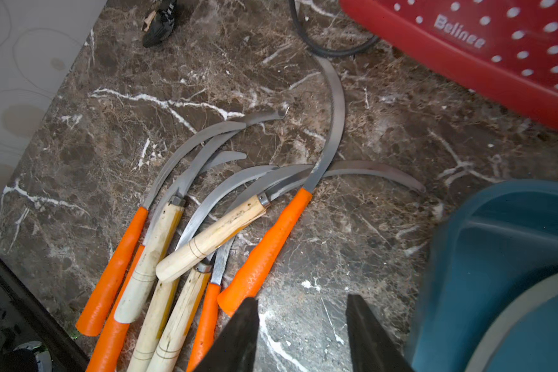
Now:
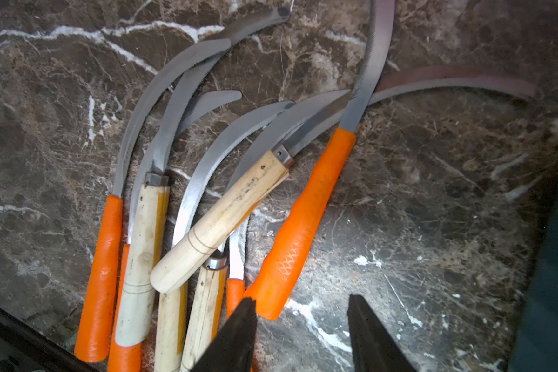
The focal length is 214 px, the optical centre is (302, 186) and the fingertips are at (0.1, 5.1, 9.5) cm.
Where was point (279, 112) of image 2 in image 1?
[268, 171]
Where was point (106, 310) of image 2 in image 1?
[111, 293]
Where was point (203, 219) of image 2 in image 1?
[202, 233]
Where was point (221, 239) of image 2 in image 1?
[211, 248]
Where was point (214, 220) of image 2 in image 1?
[209, 234]
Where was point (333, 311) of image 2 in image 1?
[281, 322]
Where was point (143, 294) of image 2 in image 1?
[145, 283]
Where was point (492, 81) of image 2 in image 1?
[397, 176]
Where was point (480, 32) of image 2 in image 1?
[393, 147]
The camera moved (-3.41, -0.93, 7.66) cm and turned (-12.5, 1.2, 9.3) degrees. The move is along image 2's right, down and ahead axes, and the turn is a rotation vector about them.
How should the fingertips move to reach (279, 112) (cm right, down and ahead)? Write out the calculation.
In image 1: (268, 171)
Lens distortion: small
Corrected for the turn = (268, 171) rotated by (12.5, -1.2, -9.3) degrees = (256, 129)
Disparity in x = 256 - 279 = -23 px
Pixels from centre = 256 - 302 = -46 px
Depth = (focal length · move right - pixels from centre · move ahead) / disparity = (214 · (-3.41) - (-46) · 7.66) / (-23) = (-729.74 - (-352.36)) / (-23) = -377.38 / (-23) = 16.4 cm
Right of the camera ≈ -1.8 cm
Down from the camera ≈ -5.3 cm
Offset = (right, down, depth) - fingertips = (-1.8, -5.3, 16.4) - (0.1, 5.1, 9.5) = (-1.9, -10.4, 6.9) cm
Is that point where the fingertips would close? no
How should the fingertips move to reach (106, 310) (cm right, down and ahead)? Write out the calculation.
In image 1: (111, 293)
Lens distortion: small
Corrected for the turn = (111, 293) rotated by (12.5, -1.2, -9.3) degrees = (136, 268)
Disparity in y = 268 - 310 = -42 px
Pixels from centre = 268 - 186 = 82 px
Depth = (focal length · move down - pixels from centre · move ahead) / disparity = (214 · (-0.93) - 82 · 7.66) / (-42) = (-199.02 - 628.12) / (-42) = -827.14 / (-42) = 19.7 cm
Right of the camera ≈ -18.1 cm
Down from the camera ≈ 10.7 cm
Offset = (right, down, depth) - fingertips = (-18.1, 10.7, 19.7) - (0.1, 5.1, 9.5) = (-18.2, 5.6, 10.2) cm
Is that point where the fingertips would close? no
